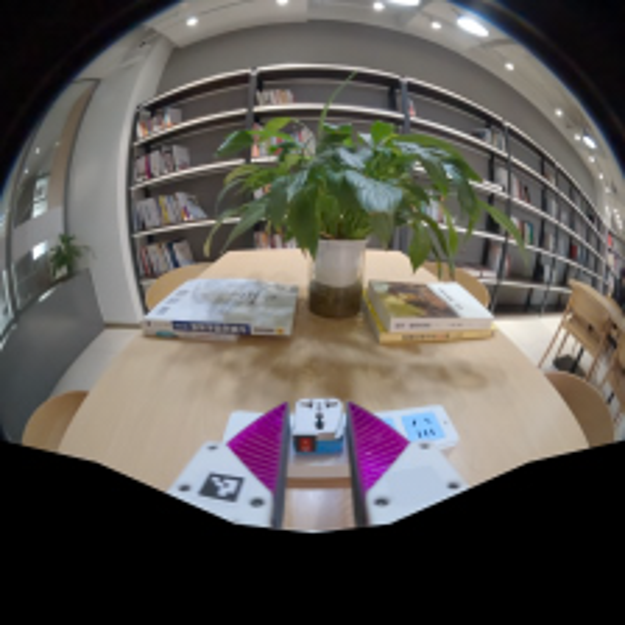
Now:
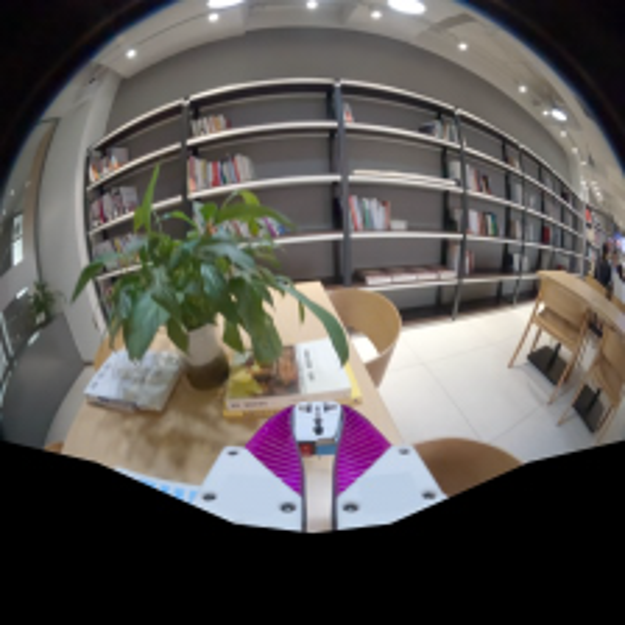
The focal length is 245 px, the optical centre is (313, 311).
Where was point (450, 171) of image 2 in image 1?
[497, 177]
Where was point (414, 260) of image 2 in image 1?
[458, 257]
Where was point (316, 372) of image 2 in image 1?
[462, 304]
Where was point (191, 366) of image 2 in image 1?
[327, 288]
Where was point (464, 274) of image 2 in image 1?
[502, 277]
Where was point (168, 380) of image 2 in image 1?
[293, 304]
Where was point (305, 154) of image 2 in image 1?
hidden
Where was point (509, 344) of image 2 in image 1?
[537, 348]
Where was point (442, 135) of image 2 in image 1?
[491, 143]
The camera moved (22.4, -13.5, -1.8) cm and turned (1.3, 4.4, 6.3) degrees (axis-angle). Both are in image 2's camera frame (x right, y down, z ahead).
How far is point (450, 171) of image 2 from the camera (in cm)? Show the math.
In image 1: (497, 177)
Lens distortion: too large to triangulate
Depth ≈ 167.1 cm
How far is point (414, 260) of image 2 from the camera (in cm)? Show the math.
In image 1: (458, 257)
Lens distortion: too large to triangulate
Depth ≈ 213.5 cm
